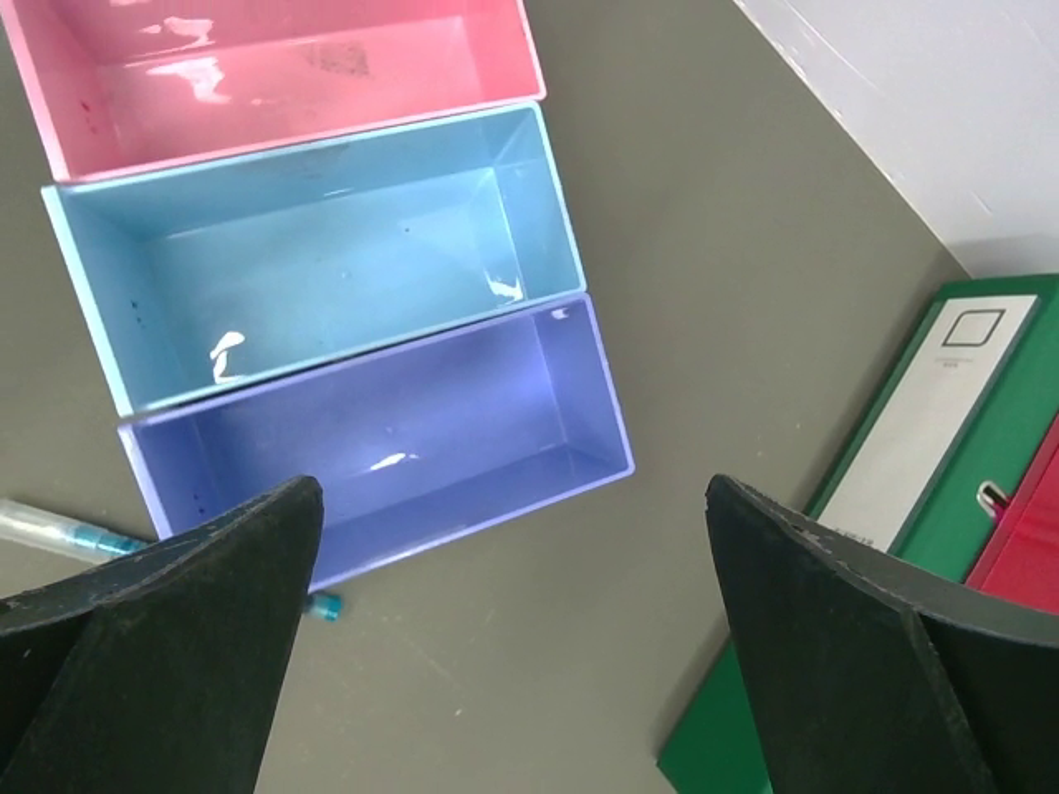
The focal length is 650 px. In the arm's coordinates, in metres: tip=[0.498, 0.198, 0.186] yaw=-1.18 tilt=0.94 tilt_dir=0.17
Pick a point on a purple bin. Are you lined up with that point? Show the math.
Purple bin: at (439, 437)
Going straight down, the gripper lands at: (420, 455)
Gap right in the picture ≈ 0.009 m
Gap up in the picture ≈ 0.008 m
Picture right, in the arm's axes = (cos(yaw), sin(yaw)) = (cos(-1.18), sin(-1.18)) = (0.381, -0.925)
Picture up, in the arm's axes = (-sin(yaw), cos(yaw)) = (0.925, 0.381)
Move = gap right × picture right + gap up × picture up = 0.009 × (0.381, -0.925) + 0.008 × (0.925, 0.381) = (0.011, -0.005) m
Target = tip + move = (0.498, 0.198) + (0.011, -0.005) = (0.509, 0.193) m
Distance to move = √(0.011² + (-0.005)²) = 0.012 m
Lined up (within 0.02 m)? 0.012 < 0.02, so yes
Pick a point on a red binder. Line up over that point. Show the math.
Red binder: at (1016, 569)
Going straight down, the gripper lands at: (420, 455)
Gap right in the picture ≈ 0.273 m
Gap up in the picture ≈ -0.054 m
Picture right, in the arm's axes = (cos(yaw), sin(yaw)) = (cos(-1.18), sin(-1.18)) = (0.381, -0.925)
Picture up, in the arm's axes = (-sin(yaw), cos(yaw)) = (0.925, 0.381)
Move = gap right × picture right + gap up × picture up = 0.273 × (0.381, -0.925) + (-0.054) × (0.925, 0.381) = (0.054, -0.273) m
Target = tip + move = (0.498, 0.198) + (0.054, -0.273) = (0.552, -0.075) m
Distance to move = √(0.054² + (-0.273)²) = 0.278 m
Lined up before moving (within 0.02 m)? 0.278 ≥ 0.02, so no
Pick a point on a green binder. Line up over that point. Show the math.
Green binder: at (965, 406)
Going straight down, the gripper lands at: (420, 455)
Gap right in the picture ≈ 0.255 m
Gap up in the picture ≈ 0.024 m
Picture right, in the arm's axes = (cos(yaw), sin(yaw)) = (cos(-1.18), sin(-1.18)) = (0.381, -0.925)
Picture up, in the arm's axes = (-sin(yaw), cos(yaw)) = (0.925, 0.381)
Move = gap right × picture right + gap up × picture up = 0.255 × (0.381, -0.925) + 0.024 × (0.925, 0.381) = (0.119, -0.227) m
Target = tip + move = (0.498, 0.198) + (0.119, -0.227) = (0.617, -0.029) m
Distance to move = √(0.119² + (-0.227)²) = 0.256 m
Lined up before moving (within 0.02 m)? 0.256 ≥ 0.02, so no
